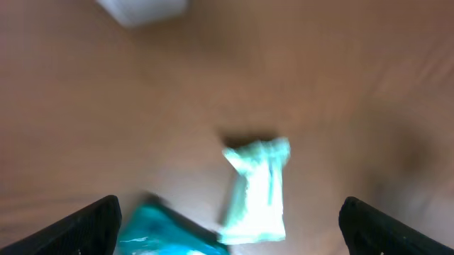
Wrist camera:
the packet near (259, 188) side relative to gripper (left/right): Right.
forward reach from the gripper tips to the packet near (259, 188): 0.143 m.
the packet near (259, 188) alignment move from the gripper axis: Right: 0.037 m; down: 0.112 m.
